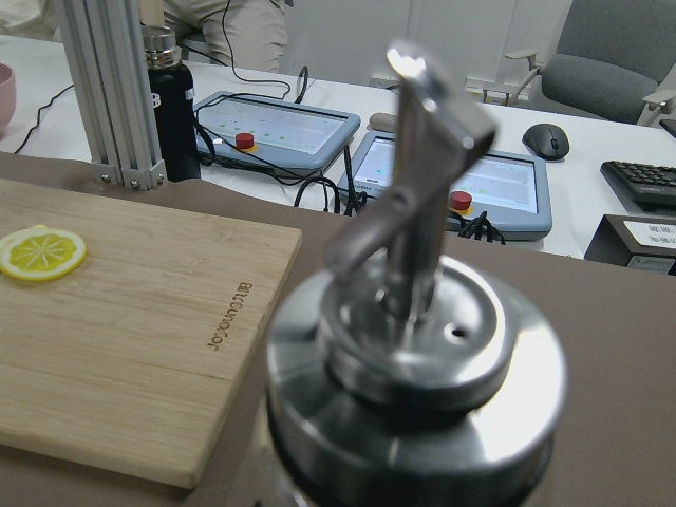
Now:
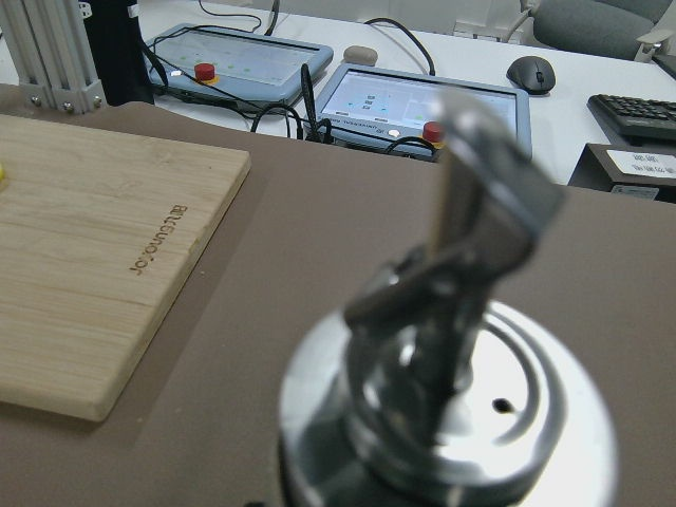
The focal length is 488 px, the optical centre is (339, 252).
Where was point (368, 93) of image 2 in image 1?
hidden
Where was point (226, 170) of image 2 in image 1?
[283, 248]
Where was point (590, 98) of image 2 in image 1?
[604, 164]
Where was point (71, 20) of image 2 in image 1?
[144, 109]
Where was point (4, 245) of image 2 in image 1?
[95, 321]
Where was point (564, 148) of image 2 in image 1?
[582, 216]
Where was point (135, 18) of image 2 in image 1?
[190, 100]
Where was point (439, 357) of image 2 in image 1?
moved
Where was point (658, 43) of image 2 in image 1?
[663, 102]
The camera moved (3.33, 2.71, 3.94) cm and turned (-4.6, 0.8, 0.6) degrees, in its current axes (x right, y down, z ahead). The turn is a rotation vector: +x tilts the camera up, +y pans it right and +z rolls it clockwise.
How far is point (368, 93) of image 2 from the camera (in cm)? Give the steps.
In image 1: hidden, so can't triangulate
Depth ≈ 71.5 cm
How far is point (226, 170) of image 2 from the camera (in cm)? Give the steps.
In image 1: (283, 248)
Lens distortion: small
Corrected for the turn = (283, 248) rotated by (4.6, -0.8, -0.6) degrees = (276, 209)
Parallax in x = 276 − 226 = 50 px
Pixels from centre = 276 − 339 = -63 px
Depth = (focal length × move right − pixels from centre × move ahead) ÷ parallax = (488 × 3.33 − (-63) × 3.94) ÷ 50 = (1625.04 − (-248.22)) ÷ 50 = 1873.26 ÷ 50 = 37.5 cm
